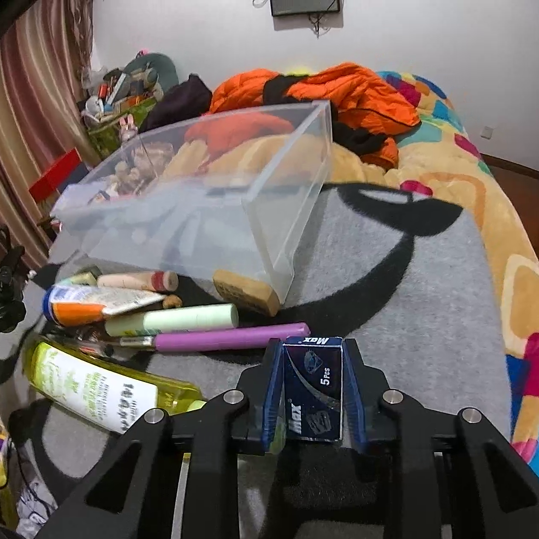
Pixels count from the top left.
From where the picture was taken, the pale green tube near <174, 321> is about 14.8 cm away.
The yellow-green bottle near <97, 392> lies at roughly 10.0 cm from the camera.
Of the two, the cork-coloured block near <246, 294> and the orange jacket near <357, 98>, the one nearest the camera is the cork-coloured block.
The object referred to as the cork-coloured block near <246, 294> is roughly 4.4 cm long.
